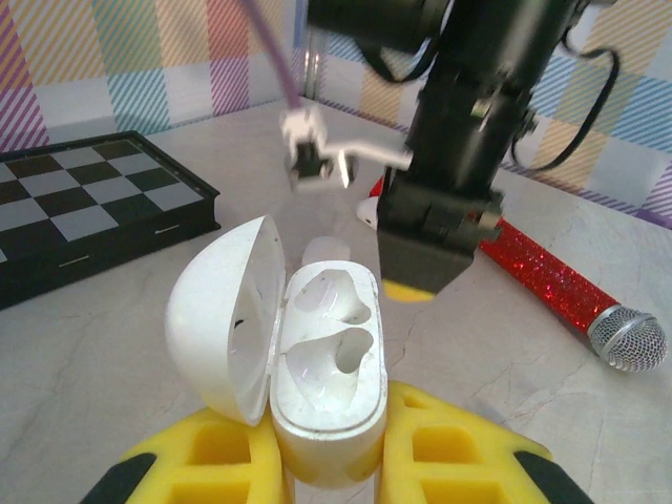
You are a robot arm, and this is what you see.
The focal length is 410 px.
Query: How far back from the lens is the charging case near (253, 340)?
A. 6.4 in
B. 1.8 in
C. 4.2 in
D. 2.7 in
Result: D.
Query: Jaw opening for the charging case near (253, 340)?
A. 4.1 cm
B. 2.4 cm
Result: A.
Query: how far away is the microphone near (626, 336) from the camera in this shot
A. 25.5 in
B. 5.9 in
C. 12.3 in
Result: C.
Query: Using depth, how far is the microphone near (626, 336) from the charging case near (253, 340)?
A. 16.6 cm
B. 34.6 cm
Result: B.
